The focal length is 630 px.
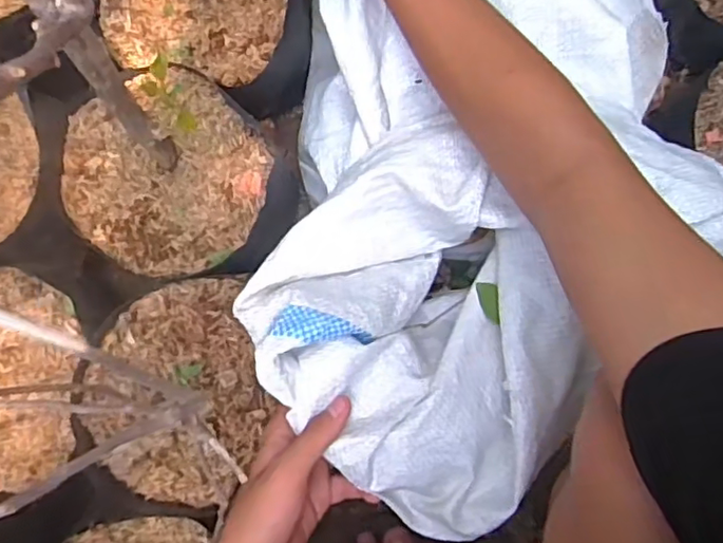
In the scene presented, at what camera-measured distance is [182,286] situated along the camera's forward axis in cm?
44.7

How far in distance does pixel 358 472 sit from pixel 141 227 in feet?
0.751

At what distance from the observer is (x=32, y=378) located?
1.472 ft

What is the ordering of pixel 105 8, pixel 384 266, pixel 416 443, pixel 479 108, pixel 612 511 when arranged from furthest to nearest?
pixel 105 8, pixel 384 266, pixel 416 443, pixel 479 108, pixel 612 511

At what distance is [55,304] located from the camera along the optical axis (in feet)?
1.478

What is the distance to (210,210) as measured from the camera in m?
0.450

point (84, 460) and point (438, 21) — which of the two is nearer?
point (84, 460)

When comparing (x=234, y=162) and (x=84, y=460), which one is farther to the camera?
(x=234, y=162)

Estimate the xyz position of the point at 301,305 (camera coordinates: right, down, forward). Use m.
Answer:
(-0.035, 0.018, 0.369)

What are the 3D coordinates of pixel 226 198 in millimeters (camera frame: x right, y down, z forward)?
(-98, -55, 451)

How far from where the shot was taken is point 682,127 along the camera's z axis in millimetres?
572

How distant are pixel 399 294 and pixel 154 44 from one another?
0.901ft

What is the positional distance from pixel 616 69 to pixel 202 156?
12.21 inches

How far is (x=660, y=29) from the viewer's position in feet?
1.713

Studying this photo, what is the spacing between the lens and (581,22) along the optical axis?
0.431m

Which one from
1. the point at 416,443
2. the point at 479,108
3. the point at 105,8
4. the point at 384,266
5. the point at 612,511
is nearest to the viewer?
the point at 612,511

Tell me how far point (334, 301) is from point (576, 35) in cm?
26.2

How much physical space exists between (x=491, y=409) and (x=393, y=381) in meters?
0.062

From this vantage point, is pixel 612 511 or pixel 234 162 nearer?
pixel 612 511

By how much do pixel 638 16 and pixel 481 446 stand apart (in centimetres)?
38.2

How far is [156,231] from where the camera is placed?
0.453 meters

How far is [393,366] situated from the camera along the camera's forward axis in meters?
0.397

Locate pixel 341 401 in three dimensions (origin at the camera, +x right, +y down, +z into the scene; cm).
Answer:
(-1.2, 7.4, 37.6)
